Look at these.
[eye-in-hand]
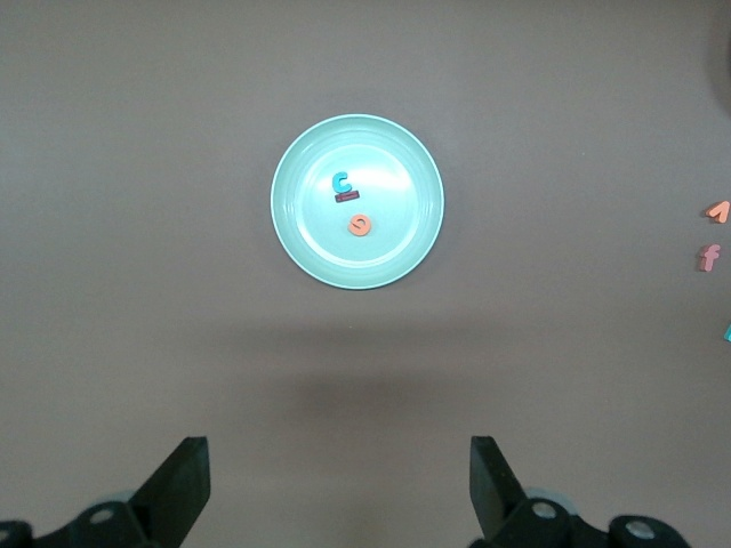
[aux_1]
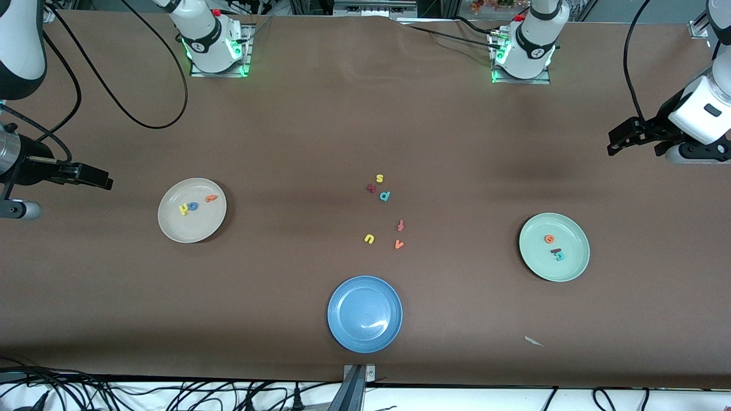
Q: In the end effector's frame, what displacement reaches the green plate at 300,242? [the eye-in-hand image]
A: 7.2 centimeters to the left, 7.3 centimeters up, 36.5 centimeters forward.
